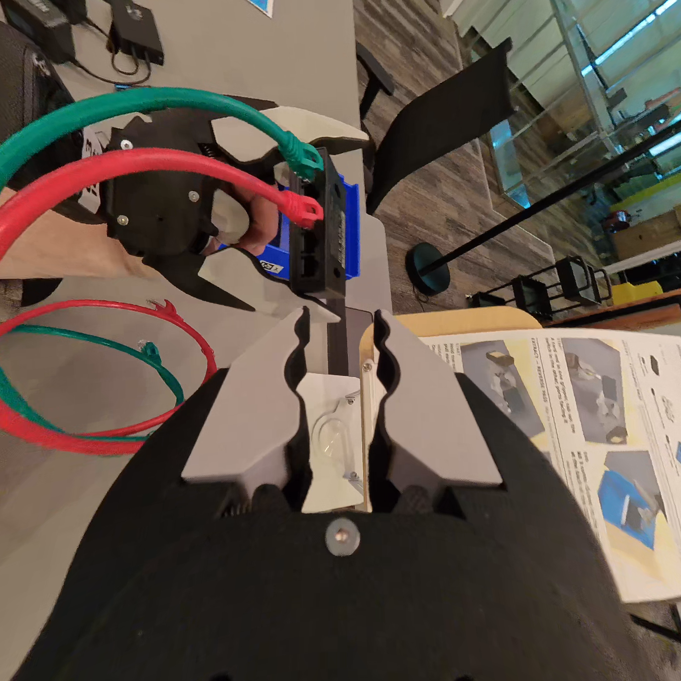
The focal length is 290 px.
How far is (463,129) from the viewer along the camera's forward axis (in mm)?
886

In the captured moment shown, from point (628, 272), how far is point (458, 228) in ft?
15.240

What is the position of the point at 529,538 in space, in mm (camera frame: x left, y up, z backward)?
(-35, -37, -53)

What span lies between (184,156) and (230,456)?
0.344 feet

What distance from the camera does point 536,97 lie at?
4143mm

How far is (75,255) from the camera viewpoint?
24.7cm

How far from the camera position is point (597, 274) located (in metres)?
3.366

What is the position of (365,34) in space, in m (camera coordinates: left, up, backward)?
(-0.208, 2.549, -2.380)

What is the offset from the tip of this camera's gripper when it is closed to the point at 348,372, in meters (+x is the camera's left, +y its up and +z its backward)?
(-0.016, -0.079, -0.422)

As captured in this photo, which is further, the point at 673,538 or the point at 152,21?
the point at 152,21

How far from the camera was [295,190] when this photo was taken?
0.567 ft

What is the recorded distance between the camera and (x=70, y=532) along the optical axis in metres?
0.315

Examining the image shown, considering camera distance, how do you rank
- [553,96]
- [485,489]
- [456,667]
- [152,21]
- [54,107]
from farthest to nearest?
[553,96] → [152,21] → [54,107] → [485,489] → [456,667]

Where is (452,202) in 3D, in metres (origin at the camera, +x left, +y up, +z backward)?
(-0.985, 1.213, -2.515)

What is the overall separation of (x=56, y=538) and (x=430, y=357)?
448mm

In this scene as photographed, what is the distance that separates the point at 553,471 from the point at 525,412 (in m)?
0.324

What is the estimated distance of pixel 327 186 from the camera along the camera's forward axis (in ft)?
0.559

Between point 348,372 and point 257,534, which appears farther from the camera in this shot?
point 348,372

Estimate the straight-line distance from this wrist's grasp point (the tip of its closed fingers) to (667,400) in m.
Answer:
0.460

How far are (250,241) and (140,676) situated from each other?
231 millimetres

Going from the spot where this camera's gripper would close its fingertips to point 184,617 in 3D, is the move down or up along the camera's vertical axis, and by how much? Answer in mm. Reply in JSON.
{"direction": "down", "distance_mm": 54}

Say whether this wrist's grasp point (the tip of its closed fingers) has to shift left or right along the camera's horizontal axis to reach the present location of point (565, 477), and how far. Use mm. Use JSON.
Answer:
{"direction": "right", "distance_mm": 245}

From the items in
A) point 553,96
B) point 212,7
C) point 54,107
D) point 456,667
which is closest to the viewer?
point 456,667

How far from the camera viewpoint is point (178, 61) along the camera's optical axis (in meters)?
0.602

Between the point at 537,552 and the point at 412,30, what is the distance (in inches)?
172.75

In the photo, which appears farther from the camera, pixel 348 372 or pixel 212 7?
pixel 212 7

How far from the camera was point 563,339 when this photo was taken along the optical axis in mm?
355
